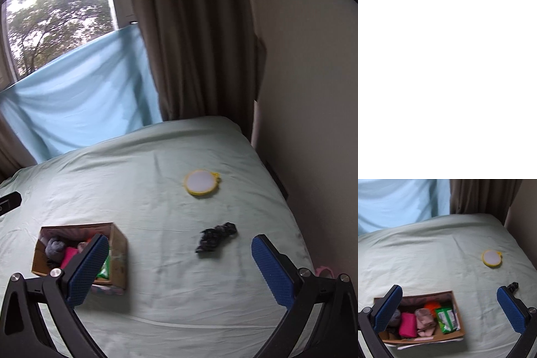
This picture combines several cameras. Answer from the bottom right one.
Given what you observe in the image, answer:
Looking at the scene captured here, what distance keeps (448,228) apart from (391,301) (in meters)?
0.721

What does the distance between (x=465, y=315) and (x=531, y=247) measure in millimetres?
697

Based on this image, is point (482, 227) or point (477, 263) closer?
point (477, 263)

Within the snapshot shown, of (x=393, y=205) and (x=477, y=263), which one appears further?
(x=393, y=205)

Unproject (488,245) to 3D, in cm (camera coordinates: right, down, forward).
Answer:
(26.7, -14.6, 69.1)

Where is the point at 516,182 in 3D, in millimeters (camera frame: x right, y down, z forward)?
(546, -664, 558)

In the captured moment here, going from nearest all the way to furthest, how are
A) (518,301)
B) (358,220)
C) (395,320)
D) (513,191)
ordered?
(518,301), (395,320), (513,191), (358,220)

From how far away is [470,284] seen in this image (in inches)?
20.75

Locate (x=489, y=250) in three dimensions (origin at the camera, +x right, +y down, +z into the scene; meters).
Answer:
(0.256, -0.104, 0.644)

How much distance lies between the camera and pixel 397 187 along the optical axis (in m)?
0.667

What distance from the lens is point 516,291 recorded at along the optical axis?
0.500 m

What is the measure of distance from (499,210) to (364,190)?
1.214 metres

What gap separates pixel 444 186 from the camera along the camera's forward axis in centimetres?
75.4

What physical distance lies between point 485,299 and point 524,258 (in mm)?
436

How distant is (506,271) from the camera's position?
0.575 metres

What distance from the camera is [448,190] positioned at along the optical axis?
770 millimetres

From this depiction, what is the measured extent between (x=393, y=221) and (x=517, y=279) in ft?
3.594

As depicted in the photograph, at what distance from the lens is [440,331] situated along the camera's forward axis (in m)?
0.397

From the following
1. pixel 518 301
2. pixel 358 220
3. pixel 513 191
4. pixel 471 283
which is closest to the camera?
pixel 518 301

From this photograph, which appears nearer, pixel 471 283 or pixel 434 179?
pixel 471 283

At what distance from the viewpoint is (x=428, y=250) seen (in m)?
0.644

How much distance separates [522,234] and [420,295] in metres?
0.857

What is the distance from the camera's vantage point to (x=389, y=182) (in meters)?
0.612
